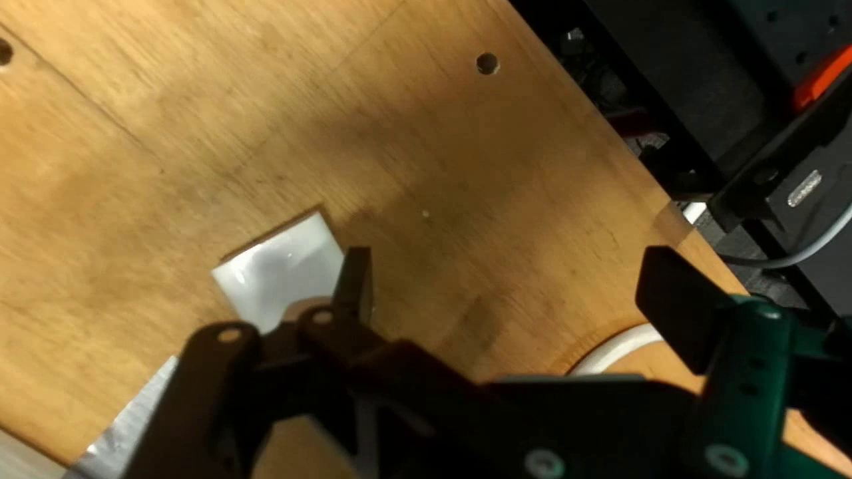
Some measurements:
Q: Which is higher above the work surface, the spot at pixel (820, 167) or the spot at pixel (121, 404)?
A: the spot at pixel (820, 167)
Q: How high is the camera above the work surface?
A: ~200 millimetres
